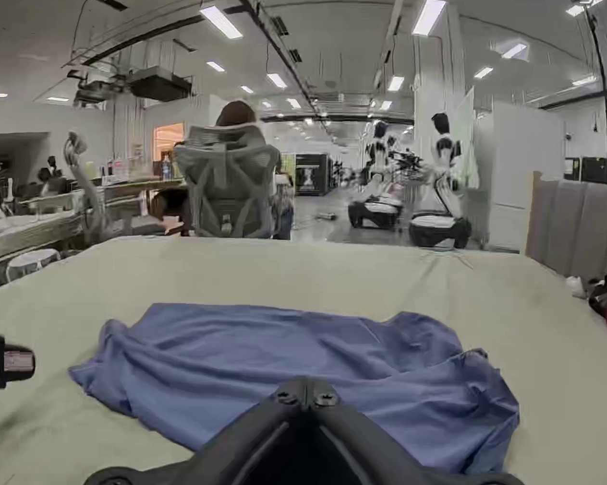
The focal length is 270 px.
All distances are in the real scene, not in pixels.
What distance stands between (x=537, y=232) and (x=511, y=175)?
7.166 ft

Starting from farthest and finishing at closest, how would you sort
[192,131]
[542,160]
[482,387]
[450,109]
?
1. [450,109]
2. [542,160]
3. [192,131]
4. [482,387]

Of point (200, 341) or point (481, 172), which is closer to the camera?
point (200, 341)

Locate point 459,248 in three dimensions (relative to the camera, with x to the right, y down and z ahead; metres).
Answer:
(1.692, 0.044, 2.660)

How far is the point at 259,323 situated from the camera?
0.476 m

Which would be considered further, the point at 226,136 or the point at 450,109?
the point at 450,109

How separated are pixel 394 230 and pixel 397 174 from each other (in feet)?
2.533

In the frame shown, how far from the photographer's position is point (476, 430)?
0.674 ft

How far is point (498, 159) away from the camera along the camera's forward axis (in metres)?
2.437

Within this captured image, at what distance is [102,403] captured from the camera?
0.253 meters

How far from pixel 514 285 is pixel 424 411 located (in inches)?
24.82

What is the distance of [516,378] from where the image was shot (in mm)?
299

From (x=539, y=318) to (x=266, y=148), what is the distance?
1199mm

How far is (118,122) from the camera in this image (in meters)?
5.968

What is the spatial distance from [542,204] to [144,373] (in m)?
1.327

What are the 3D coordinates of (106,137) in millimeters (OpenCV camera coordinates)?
(-5326, -2910, 5862)

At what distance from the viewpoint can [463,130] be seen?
312.9 cm

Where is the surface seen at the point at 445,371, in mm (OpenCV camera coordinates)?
(185, 166, 297)

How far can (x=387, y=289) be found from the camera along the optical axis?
2.105 ft

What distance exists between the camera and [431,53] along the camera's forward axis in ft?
15.084

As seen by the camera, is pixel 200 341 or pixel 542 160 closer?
pixel 200 341

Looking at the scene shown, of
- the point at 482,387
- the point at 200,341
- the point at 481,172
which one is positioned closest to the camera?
the point at 482,387

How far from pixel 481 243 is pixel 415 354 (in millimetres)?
3180
